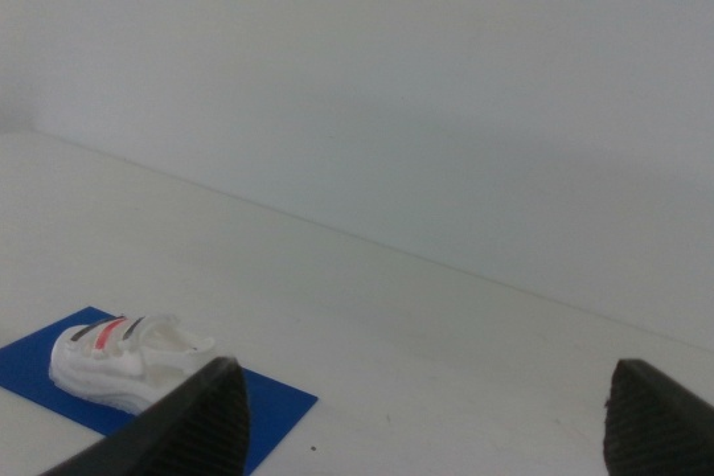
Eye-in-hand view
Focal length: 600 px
which way to nudge the arm for the shoe, left or right

Left.

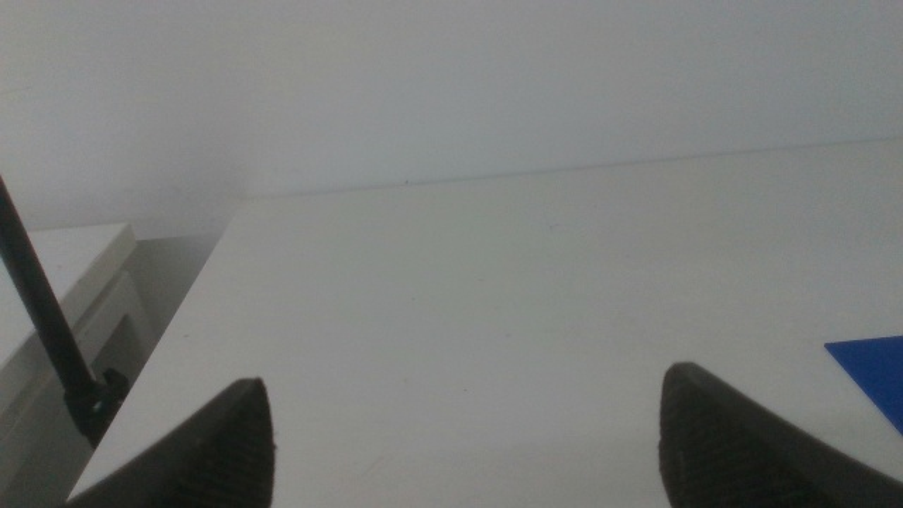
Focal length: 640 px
which way to nudge the arm for the thin black rod @ (51,318), left or right

Left.

